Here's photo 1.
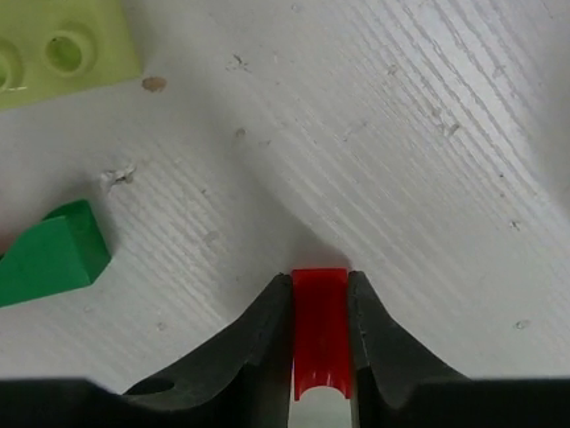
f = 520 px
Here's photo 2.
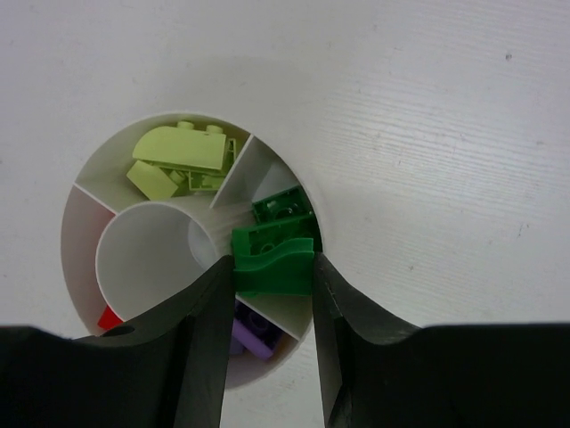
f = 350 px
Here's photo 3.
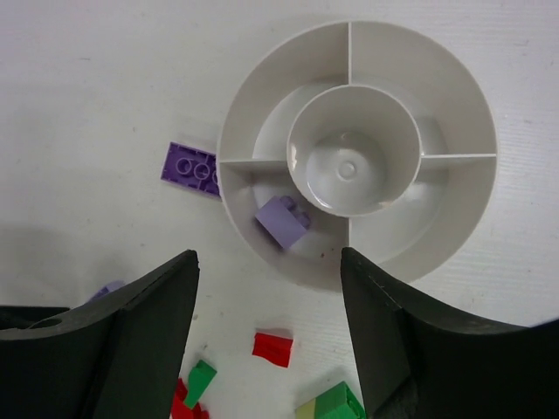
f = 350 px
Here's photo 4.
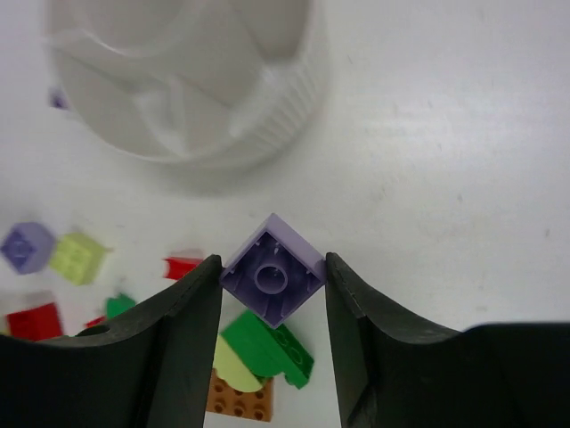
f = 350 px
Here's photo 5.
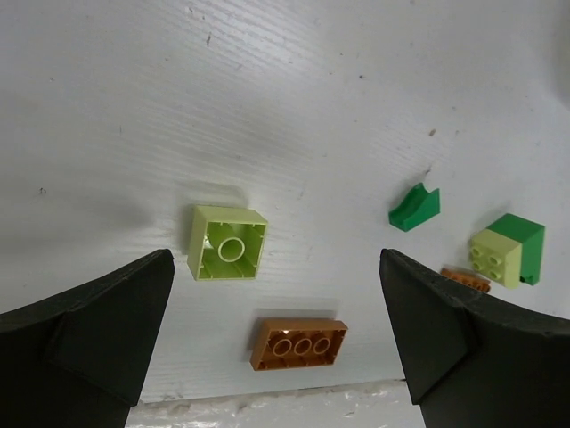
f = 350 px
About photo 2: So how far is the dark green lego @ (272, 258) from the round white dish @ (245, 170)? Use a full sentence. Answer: Measured in 3D, the distance from the dark green lego @ (272, 258) to the round white dish @ (245, 170) is 2.4 inches.
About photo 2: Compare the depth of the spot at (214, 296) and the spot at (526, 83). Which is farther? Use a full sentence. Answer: Seen from the camera, of the spot at (214, 296) and the spot at (526, 83) the further one is the spot at (526, 83).
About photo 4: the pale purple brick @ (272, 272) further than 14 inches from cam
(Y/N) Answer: N
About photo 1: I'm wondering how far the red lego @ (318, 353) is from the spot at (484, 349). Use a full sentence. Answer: The spot at (484, 349) and the red lego @ (318, 353) are 2.3 inches apart.
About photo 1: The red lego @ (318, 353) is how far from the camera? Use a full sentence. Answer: Measured from the camera, the red lego @ (318, 353) is 5.6 inches away.
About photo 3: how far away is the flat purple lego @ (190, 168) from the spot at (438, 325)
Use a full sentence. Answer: The distance from the spot at (438, 325) to the flat purple lego @ (190, 168) is 9.4 inches.
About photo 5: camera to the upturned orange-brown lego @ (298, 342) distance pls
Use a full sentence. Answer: As far as I can tell, the upturned orange-brown lego @ (298, 342) is 8.9 inches from the camera.
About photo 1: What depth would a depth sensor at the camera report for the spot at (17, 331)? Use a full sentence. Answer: The spot at (17, 331) appears at a camera distance of 6.3 inches.
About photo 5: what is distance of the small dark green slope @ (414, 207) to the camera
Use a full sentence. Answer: Relative to the camera, the small dark green slope @ (414, 207) sits at a depth of 9.1 inches.
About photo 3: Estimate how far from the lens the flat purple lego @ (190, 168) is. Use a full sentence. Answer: The camera is separated from the flat purple lego @ (190, 168) by 10.8 inches.
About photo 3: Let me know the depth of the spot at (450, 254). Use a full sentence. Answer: The distance from the camera to the spot at (450, 254) is 7.0 inches.
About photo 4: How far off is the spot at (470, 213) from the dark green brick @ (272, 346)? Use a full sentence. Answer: The real-world distance between the dark green brick @ (272, 346) and the spot at (470, 213) is approximately 6.3 inches.
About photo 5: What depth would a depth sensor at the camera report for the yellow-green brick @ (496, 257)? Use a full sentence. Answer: Seen from the camera, the yellow-green brick @ (496, 257) lies at a depth of 10.8 inches.
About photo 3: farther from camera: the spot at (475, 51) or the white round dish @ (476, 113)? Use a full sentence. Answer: Of the spot at (475, 51) and the white round dish @ (476, 113), the one with the larger depth is the spot at (475, 51).
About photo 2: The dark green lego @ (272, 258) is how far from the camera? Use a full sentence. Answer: In camera coordinates, the dark green lego @ (272, 258) has a depth of 5.7 inches.
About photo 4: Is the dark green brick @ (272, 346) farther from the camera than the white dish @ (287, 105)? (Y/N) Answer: Y
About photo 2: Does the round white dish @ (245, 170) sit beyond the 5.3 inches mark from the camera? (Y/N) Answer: Y
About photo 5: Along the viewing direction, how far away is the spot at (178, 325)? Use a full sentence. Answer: From the lens, the spot at (178, 325) is about 7.6 inches away.
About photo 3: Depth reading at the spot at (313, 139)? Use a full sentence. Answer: The estimated depth of the spot at (313, 139) from the camera is 9.0 inches.
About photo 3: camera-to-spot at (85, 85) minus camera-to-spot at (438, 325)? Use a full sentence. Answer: Subtracting the depth of the spot at (438, 325) from that of the spot at (85, 85) gives 9.6 inches.
